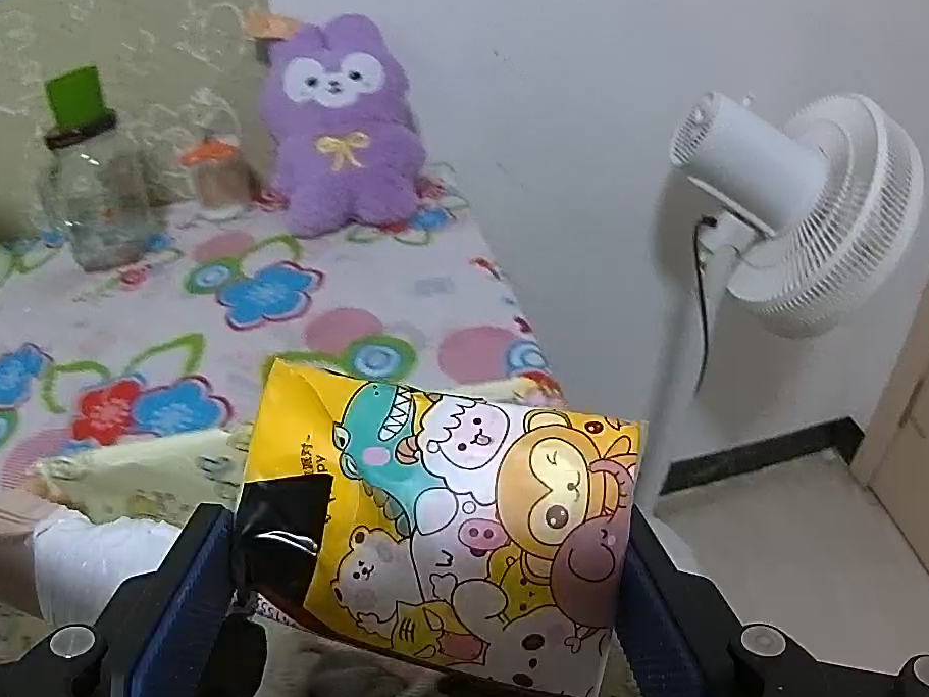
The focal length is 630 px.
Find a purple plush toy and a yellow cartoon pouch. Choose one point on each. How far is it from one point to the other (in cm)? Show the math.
Purple plush toy: pixel (333, 107), depth ≈ 52.1 cm
Yellow cartoon pouch: pixel (475, 521), depth ≈ 9.9 cm
Gap in the image plane ≈ 25.7 cm
Depth gap = 52.1 - 9.9 = 42.2 cm
Total distance = √(gap in the image plane² + depth gap²) = √(25.7² + 42.2²) = 49.4 cm
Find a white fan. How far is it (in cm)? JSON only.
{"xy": [821, 195], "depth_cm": 53.0}
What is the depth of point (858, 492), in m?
1.099
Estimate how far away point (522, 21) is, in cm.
60.2
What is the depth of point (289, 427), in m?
0.114
